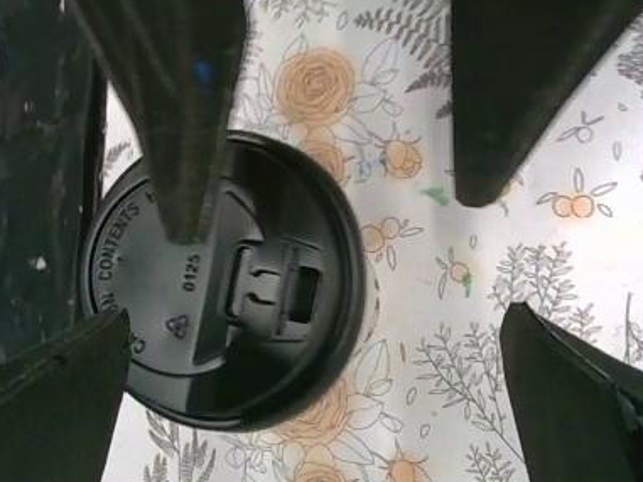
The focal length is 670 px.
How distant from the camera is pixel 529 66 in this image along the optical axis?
176 mm

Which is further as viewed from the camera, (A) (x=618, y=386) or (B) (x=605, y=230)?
(B) (x=605, y=230)

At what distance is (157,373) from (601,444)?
127mm

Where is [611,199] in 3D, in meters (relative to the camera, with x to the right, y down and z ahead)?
(0.122, -0.017, 0.278)

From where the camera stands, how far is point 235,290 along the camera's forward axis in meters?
0.187

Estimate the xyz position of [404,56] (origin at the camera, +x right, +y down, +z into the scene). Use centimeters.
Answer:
(3.9, -8.7, 31.2)

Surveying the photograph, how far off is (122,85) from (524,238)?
19.4 centimetres

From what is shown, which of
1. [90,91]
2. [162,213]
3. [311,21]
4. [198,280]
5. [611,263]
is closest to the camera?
[162,213]

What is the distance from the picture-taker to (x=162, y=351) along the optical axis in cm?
18.8

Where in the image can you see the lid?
(228, 283)

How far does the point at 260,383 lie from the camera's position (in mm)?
183

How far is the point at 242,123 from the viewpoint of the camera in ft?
1.074

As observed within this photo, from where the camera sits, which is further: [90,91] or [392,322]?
[90,91]

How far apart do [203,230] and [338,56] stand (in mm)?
197

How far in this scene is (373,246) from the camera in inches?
11.83

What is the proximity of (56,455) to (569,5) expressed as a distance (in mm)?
152

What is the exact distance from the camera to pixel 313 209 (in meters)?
0.187

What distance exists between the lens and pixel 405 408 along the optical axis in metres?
0.285
